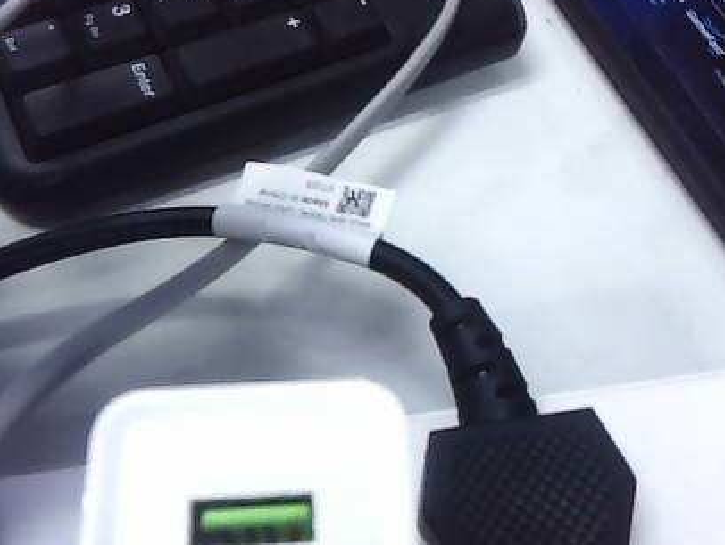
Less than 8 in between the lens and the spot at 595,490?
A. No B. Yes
B
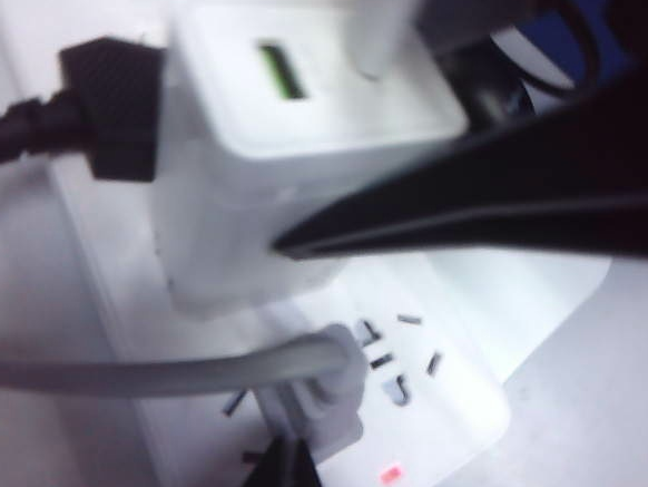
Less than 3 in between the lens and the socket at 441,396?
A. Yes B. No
B
